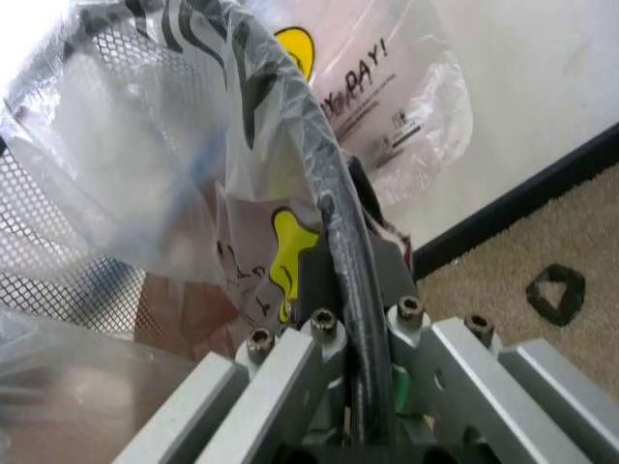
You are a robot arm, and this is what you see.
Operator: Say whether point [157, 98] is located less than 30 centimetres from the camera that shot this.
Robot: yep
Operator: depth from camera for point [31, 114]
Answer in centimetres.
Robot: 15.3 centimetres
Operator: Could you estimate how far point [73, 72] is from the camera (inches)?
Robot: 5.6 inches
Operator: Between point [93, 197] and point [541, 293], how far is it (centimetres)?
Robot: 52.5 centimetres
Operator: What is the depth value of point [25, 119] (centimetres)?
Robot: 15.4 centimetres
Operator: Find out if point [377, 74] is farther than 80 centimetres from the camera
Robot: nope
